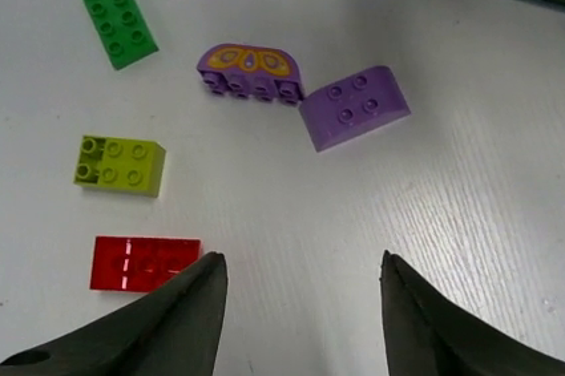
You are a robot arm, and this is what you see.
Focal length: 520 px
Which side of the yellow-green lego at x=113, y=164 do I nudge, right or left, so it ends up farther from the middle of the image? right
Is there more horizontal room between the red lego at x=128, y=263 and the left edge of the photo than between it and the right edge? no
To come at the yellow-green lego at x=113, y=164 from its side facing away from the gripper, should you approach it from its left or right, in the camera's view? left
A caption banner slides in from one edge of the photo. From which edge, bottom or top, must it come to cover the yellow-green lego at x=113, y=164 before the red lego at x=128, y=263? top
